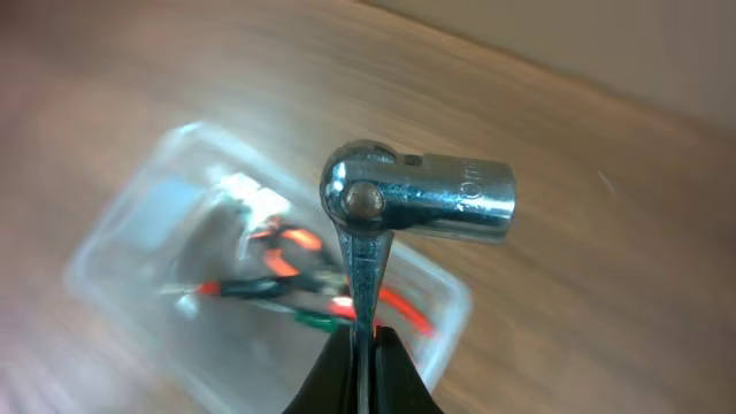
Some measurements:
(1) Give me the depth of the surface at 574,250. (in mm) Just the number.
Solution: 384
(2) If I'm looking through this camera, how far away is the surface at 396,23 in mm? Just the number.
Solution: 493
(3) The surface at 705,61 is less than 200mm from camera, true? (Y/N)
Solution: N.
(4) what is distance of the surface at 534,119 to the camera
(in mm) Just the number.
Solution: 432
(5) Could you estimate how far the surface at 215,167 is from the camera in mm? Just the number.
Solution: 457
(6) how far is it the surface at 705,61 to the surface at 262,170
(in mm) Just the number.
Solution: 465
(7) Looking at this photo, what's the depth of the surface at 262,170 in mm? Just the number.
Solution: 449
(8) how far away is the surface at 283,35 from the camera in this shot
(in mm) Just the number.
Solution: 508
